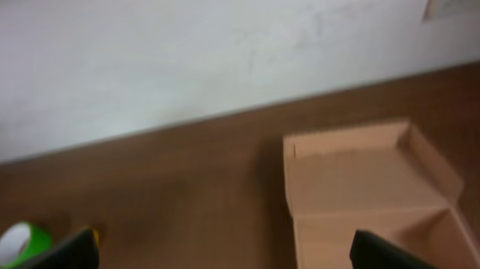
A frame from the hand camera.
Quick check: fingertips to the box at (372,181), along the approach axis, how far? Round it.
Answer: Around 25 centimetres
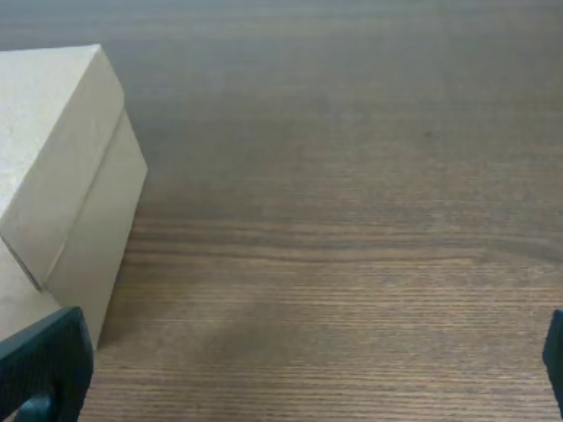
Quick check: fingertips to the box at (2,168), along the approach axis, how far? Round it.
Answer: Around 10 centimetres
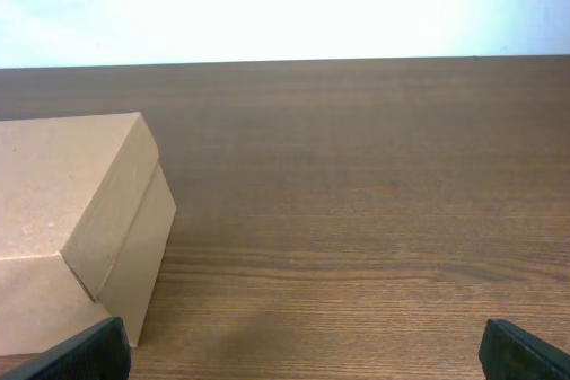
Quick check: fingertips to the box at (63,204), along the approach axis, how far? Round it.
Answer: Around 10 centimetres
